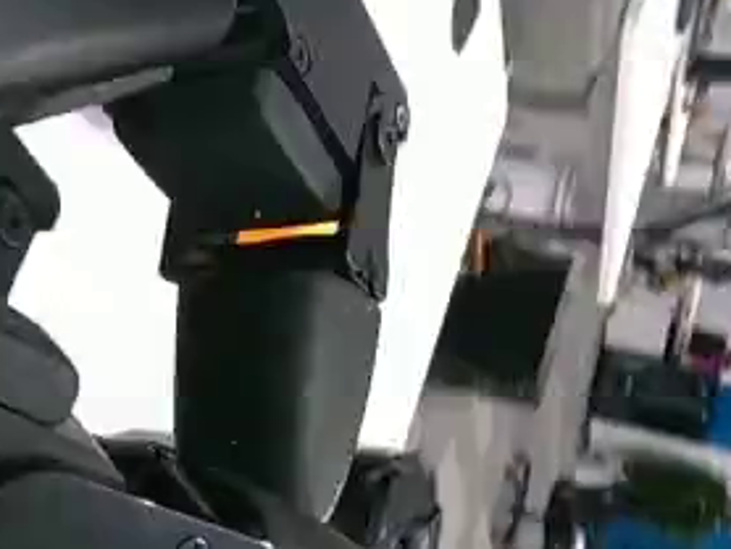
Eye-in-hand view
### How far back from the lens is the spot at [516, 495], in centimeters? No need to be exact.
Close to 433 centimeters.

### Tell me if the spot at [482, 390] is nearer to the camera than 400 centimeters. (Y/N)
Y.

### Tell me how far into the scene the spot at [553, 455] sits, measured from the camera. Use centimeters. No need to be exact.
About 436 centimeters from the camera.

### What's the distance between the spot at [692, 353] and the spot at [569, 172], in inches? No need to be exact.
My estimate is 110 inches.

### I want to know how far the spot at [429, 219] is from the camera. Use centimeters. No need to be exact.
That's 72 centimeters.

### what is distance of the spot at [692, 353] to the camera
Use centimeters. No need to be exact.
Close to 517 centimeters.

